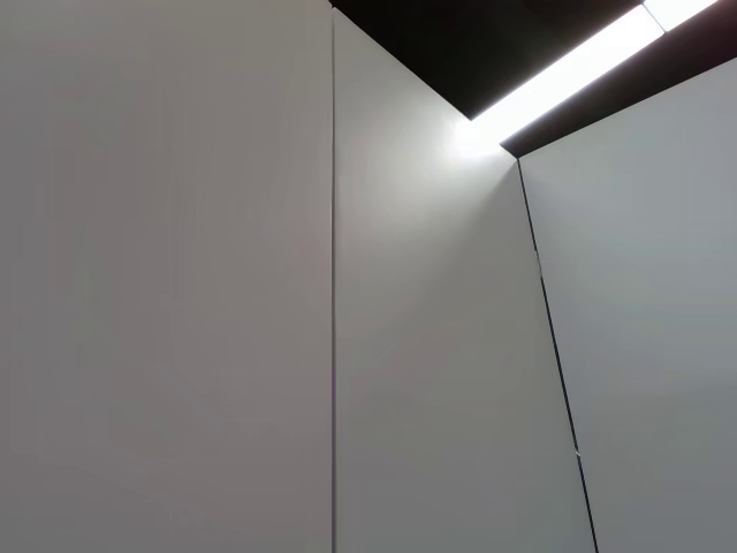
The camera's distance to the spot at (590,330) comes out to 94.3 cm.
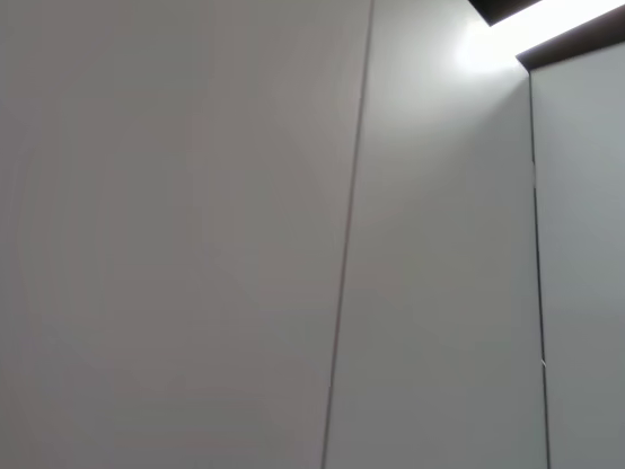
The camera's distance to the grey panelled wall seen at (195,236) comes out to 51.2 cm.
